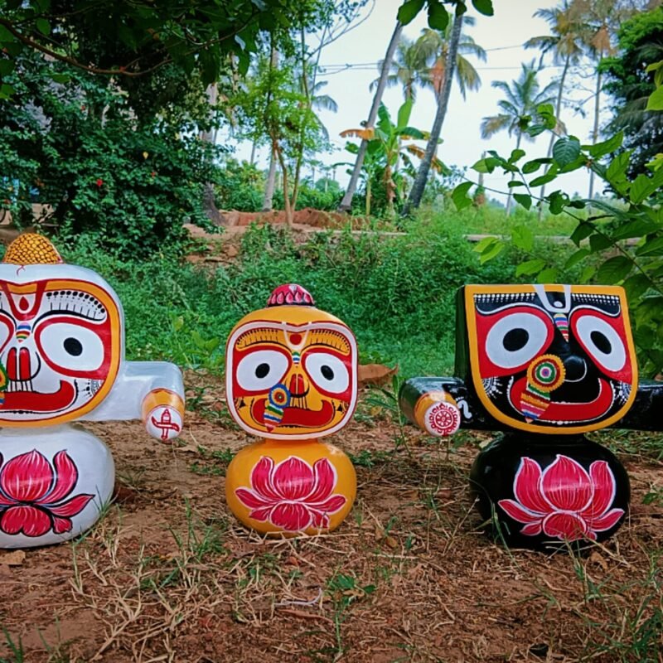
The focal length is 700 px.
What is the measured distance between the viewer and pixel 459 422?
6.63 ft

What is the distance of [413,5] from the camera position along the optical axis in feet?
5.76

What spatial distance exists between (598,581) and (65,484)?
1550 mm

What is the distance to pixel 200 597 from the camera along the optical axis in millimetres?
1764

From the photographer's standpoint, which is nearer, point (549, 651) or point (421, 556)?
point (549, 651)

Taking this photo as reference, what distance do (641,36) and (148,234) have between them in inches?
328

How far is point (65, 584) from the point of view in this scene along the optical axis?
1.84 m

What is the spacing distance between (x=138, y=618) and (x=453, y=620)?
76 centimetres

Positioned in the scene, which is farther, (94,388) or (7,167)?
(7,167)

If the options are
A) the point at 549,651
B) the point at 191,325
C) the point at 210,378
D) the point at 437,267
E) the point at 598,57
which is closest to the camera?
the point at 549,651

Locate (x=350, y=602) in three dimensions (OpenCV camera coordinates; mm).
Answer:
(49, 685, 1764)

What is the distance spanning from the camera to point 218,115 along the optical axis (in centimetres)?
864

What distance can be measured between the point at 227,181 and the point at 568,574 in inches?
308

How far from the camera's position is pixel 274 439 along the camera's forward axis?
215cm

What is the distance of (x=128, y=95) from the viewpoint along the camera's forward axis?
8.38m

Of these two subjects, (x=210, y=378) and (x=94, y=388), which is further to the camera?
(x=210, y=378)

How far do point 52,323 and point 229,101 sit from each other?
30.4 feet

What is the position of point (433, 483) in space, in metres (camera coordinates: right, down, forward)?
(0.38, 0.58, 2.65)

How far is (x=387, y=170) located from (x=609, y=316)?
487 inches

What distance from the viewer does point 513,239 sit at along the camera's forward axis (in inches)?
90.7

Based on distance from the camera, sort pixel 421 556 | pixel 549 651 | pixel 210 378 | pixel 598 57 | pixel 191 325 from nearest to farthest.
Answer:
pixel 549 651, pixel 421 556, pixel 210 378, pixel 191 325, pixel 598 57

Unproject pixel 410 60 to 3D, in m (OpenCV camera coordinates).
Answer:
(3.01, -10.31, 26.56)

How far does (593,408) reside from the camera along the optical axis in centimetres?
206
